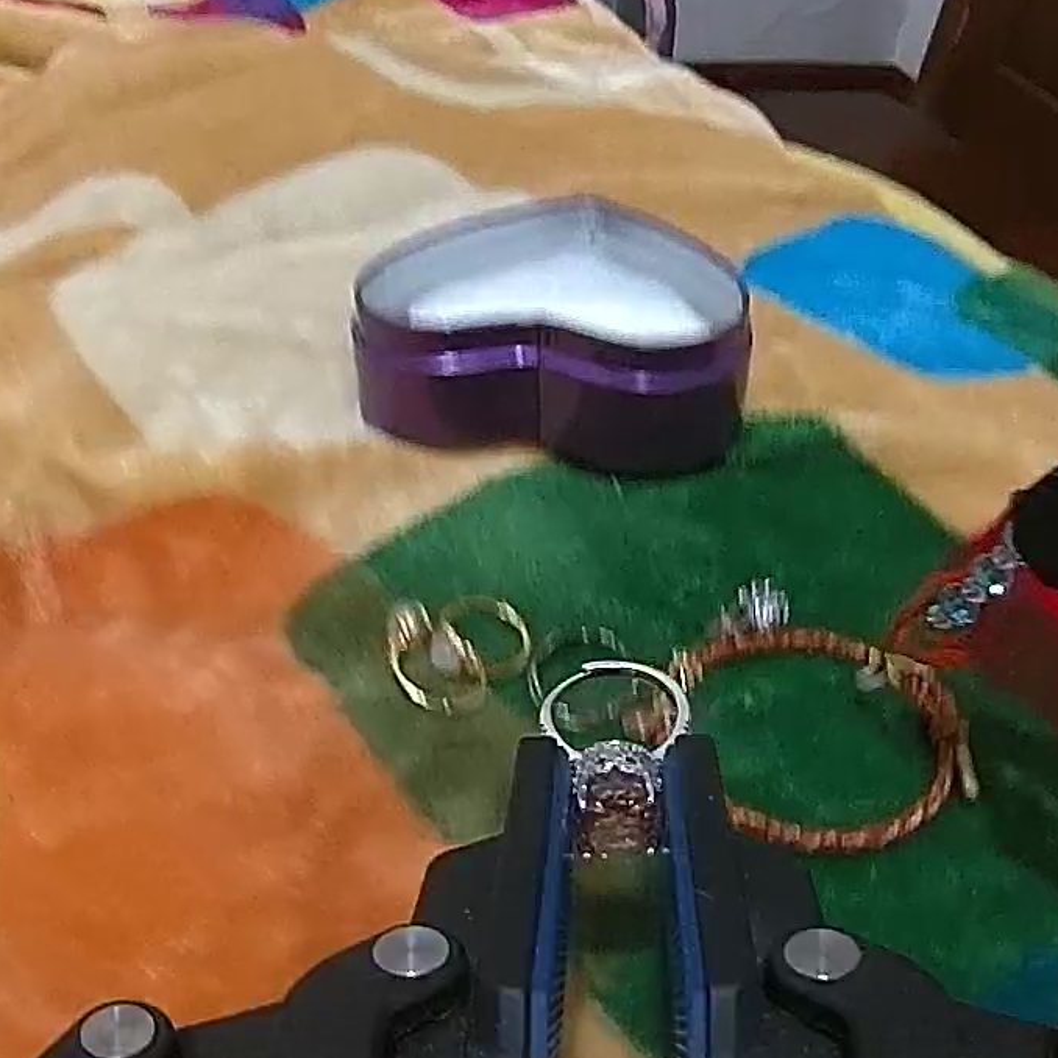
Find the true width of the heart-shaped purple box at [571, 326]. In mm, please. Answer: 102mm
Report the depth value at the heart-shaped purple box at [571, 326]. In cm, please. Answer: 22cm
